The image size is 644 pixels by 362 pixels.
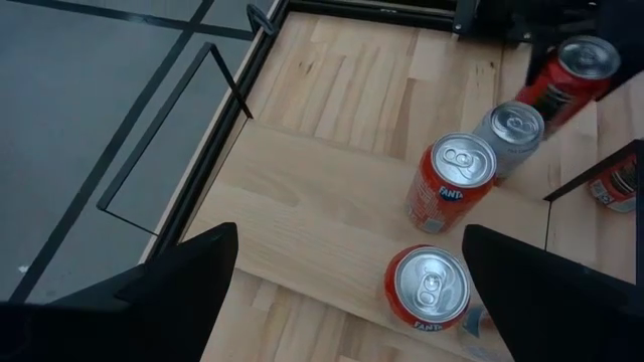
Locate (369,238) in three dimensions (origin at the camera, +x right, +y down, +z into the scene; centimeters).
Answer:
(5.4, 6.4, 38.3)

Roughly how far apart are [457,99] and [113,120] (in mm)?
1716

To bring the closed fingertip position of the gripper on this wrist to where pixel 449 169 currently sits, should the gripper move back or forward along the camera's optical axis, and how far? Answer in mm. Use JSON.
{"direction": "forward", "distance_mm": 171}

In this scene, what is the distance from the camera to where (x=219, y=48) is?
1799mm

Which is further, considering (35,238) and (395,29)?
(35,238)

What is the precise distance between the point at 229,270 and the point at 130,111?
186.9 cm

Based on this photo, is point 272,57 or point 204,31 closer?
point 272,57

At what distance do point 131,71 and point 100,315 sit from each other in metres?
2.103

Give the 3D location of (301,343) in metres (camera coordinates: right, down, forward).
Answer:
(-0.027, 0.186, 0.378)

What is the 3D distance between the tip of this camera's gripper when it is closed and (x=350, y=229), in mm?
283

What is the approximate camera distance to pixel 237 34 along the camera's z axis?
1.834 m

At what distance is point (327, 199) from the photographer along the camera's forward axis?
0.409 m

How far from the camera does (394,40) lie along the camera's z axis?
577mm

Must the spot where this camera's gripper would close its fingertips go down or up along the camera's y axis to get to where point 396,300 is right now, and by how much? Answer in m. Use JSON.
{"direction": "down", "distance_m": 0.067}

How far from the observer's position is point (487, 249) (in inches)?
3.69

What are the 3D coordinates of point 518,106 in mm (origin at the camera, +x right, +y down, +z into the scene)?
(212, -85, 352)

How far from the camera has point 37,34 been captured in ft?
6.468

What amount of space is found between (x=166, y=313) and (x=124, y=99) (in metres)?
1.974

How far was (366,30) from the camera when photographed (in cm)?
59.2

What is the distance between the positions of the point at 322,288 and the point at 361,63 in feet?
1.259

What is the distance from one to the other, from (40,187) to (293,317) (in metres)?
1.698

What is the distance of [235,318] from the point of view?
0.395 meters

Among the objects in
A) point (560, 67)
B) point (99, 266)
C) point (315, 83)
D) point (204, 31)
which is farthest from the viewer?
point (204, 31)

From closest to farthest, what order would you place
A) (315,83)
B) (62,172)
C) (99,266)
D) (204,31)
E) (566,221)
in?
(566,221)
(315,83)
(99,266)
(62,172)
(204,31)

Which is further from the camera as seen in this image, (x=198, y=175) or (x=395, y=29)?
(x=395, y=29)

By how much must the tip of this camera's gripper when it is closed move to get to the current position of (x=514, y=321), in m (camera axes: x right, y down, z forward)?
(0.039, 0.016, -0.026)

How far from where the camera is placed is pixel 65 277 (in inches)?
51.40
